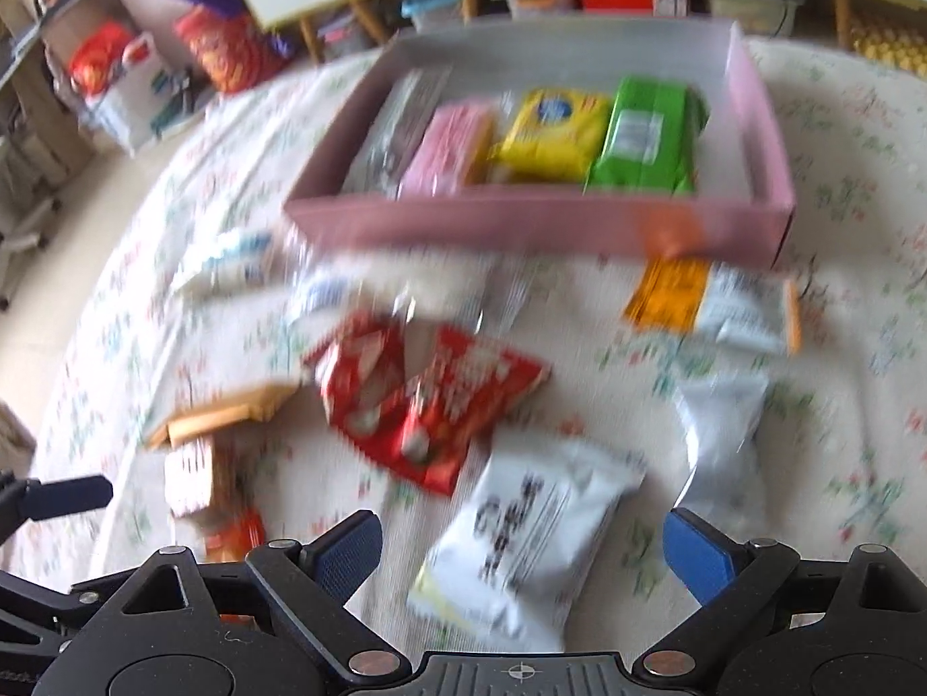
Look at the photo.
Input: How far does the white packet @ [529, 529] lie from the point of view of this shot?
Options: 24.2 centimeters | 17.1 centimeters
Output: 17.1 centimeters
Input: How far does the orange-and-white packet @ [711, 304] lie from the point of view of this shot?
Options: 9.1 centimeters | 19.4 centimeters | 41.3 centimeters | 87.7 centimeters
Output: 19.4 centimeters
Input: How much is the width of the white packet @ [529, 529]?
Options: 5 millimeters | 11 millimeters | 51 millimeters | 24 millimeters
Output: 51 millimeters
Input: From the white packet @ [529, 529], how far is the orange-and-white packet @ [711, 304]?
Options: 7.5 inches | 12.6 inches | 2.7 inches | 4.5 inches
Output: 4.5 inches
